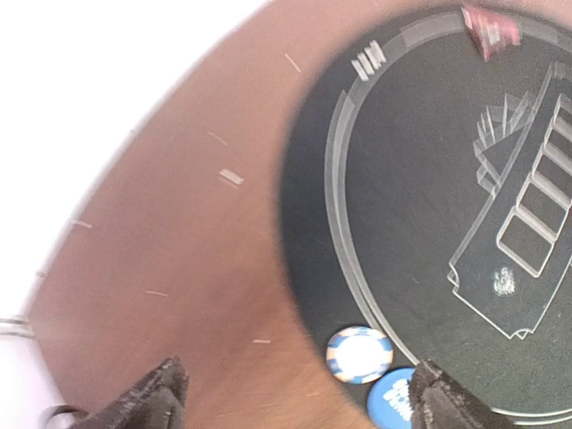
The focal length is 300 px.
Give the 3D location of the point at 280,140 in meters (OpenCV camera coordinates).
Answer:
(-0.013, -0.075, 0.267)

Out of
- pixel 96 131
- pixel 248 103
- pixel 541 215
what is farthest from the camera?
pixel 96 131

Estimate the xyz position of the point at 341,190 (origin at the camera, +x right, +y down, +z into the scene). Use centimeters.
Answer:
(3.8, -2.6, 23.6)

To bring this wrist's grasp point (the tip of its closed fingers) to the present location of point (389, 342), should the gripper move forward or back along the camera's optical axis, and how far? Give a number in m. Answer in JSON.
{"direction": "forward", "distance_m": 0.097}

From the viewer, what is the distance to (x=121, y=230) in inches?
11.52

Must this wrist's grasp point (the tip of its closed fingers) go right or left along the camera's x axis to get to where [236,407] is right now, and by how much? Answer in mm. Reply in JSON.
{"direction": "left", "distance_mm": 48}

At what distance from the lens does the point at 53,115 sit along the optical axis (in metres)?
0.25

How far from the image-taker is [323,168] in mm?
246

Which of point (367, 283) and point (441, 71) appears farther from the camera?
point (441, 71)

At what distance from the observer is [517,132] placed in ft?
0.68

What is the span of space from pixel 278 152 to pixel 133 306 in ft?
0.67

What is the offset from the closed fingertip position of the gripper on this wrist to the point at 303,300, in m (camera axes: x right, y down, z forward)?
(0.006, 0.005, 0.128)

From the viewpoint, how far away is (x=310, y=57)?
29.0cm

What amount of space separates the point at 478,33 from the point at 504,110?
10.7cm

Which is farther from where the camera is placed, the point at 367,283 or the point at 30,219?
the point at 30,219

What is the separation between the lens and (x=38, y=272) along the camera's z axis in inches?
12.97

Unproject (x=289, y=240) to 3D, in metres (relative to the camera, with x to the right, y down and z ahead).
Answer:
(-0.004, 0.014, 0.237)

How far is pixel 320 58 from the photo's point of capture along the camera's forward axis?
0.937ft

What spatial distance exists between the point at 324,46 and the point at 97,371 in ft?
1.43

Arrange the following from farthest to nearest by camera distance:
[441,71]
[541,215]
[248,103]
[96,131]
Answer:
[96,131] > [248,103] > [441,71] > [541,215]

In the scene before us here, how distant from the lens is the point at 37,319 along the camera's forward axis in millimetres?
303

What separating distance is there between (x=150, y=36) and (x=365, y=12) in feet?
0.85

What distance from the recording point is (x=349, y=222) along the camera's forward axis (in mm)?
228

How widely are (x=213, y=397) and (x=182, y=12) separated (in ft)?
1.38

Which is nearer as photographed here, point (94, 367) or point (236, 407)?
point (236, 407)

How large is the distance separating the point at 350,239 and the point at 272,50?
23.7cm

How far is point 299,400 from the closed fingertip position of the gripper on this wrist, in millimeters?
135
